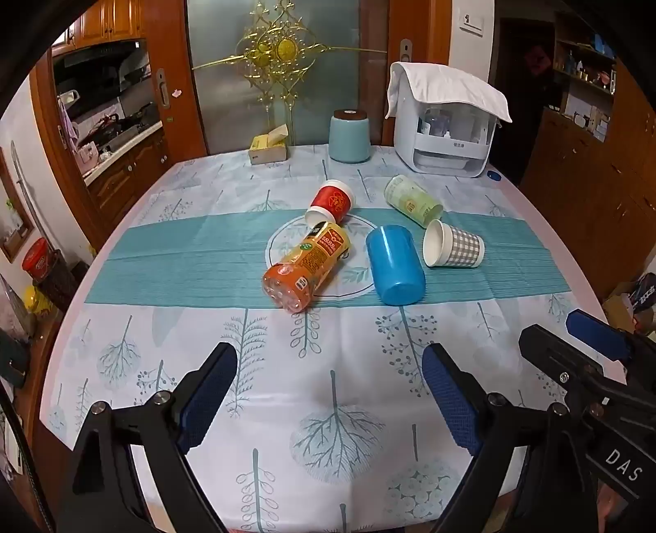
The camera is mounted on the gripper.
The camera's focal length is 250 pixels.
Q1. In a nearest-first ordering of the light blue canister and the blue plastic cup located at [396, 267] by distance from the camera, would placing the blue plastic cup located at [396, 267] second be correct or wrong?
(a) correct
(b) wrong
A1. b

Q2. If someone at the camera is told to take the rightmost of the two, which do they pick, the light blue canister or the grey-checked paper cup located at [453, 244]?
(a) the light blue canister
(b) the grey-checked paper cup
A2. b

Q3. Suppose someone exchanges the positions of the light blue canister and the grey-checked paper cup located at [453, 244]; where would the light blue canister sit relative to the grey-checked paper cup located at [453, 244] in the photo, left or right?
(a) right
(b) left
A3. a

